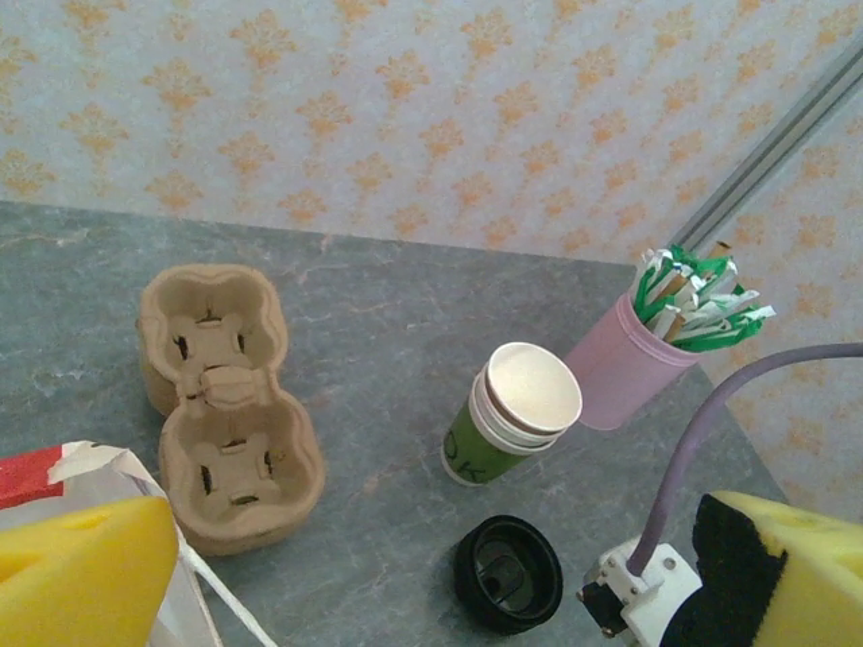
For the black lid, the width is 9.3 cm.
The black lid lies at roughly 45.6 cm from the camera.
